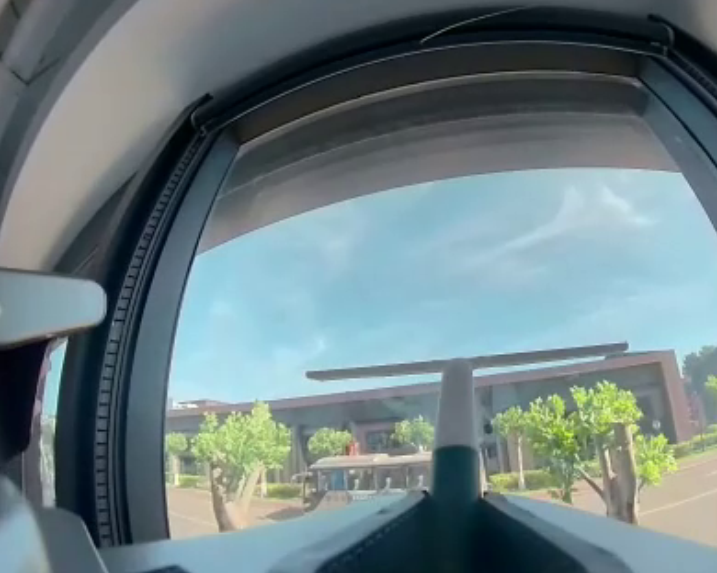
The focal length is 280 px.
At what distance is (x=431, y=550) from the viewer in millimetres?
69

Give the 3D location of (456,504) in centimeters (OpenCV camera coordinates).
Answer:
(3.2, 8.0, 7.7)

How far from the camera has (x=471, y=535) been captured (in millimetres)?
69

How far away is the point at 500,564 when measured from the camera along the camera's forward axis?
0.174 feet

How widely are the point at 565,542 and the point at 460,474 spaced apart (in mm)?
50

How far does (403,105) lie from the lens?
49.4cm

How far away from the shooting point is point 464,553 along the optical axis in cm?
6.5

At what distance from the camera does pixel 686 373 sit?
171mm

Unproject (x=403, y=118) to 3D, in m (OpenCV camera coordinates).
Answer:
(0.066, -0.317, 0.506)

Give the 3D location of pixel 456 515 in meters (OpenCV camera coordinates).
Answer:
(0.031, 0.084, 0.075)

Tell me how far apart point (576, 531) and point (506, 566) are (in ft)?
0.101

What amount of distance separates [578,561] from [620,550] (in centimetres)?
1.3

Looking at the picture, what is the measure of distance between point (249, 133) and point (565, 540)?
2.269 ft

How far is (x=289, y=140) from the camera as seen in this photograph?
22.14 inches

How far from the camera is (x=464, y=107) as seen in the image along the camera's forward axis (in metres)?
0.469

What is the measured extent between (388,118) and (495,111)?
19.4cm

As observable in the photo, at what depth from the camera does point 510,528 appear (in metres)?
0.055
